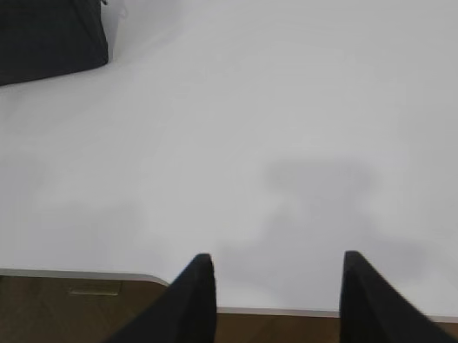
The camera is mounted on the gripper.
Along the line the hand is pointing, how far ahead of the fingertips does the bag near (50, 38) lie? Answer: 14.7 inches
Tell me whether the bag near (50, 38) sits left of the fingers. True or false? Answer: true
